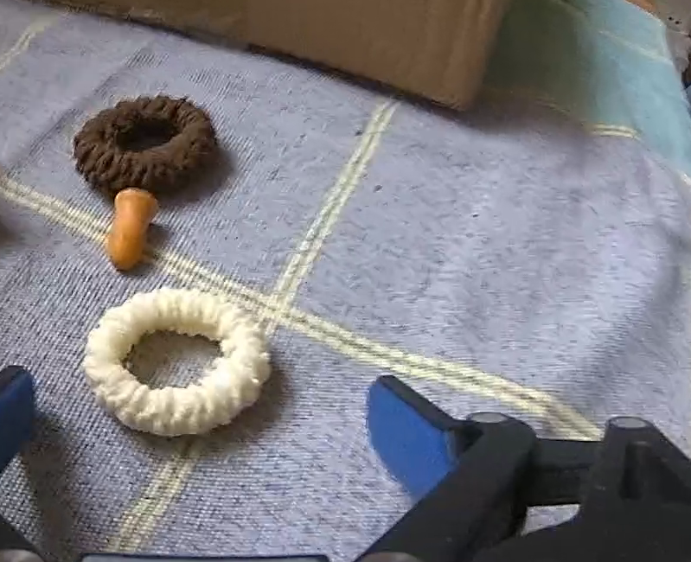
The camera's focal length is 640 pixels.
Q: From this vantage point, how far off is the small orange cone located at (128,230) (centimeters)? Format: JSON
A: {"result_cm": 17.9}
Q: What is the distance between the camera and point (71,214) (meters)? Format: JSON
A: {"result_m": 0.189}
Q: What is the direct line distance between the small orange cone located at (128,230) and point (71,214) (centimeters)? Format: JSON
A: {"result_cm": 2.6}
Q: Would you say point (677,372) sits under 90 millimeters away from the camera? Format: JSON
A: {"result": false}
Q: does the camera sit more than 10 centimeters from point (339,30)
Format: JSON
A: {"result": true}
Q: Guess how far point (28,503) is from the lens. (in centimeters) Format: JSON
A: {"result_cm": 13.4}
